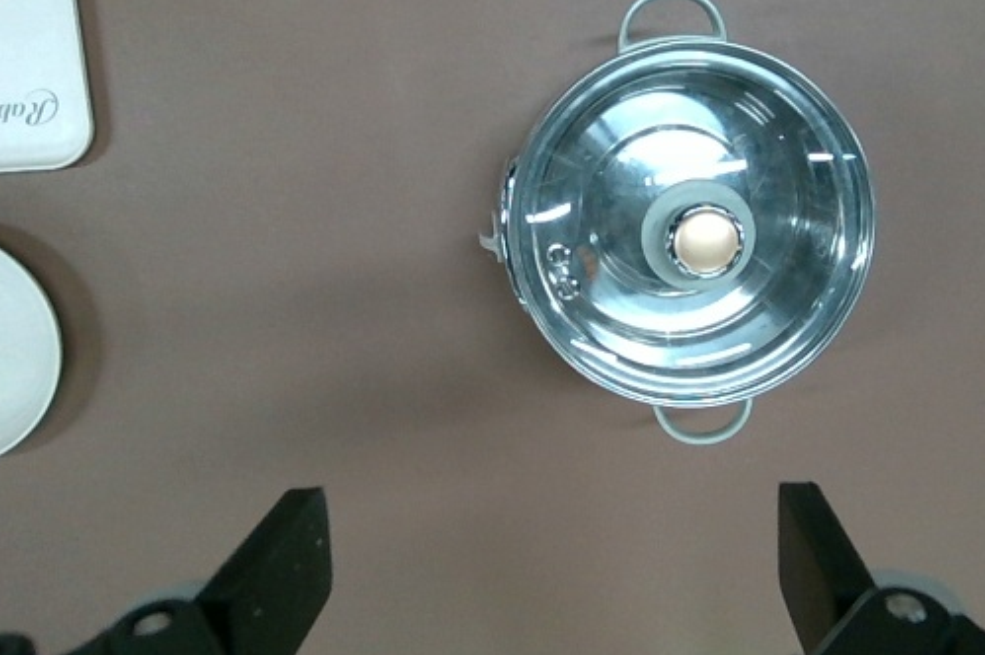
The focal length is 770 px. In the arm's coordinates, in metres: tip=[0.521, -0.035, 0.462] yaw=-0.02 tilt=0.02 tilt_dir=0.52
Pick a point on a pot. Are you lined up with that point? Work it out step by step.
Pot: at (689, 237)
Spot straight below the gripper: (573, 246)
Error right in the picture: about 0.069 m
Error up in the picture: about 0.019 m
Picture right, in the arm's axes = (cos(yaw), sin(yaw)) = (cos(-0.02), sin(-0.02)) = (1.000, -0.020)
Picture up, in the arm's axes = (-sin(yaw), cos(yaw)) = (0.020, 1.000)
Move = error right * picture right + error up * picture up = 0.069 * (1.000, -0.020) + 0.019 * (0.020, 1.000) = (0.069, 0.018) m
Goal = tip + move = (0.521, -0.035) + (0.069, 0.018) = (0.590, -0.017) m
Distance to move = sqrt(0.069^2 + 0.018^2) = 0.071 m
Lined up (within 0.02 m)? 0.071 >= 0.02, so no
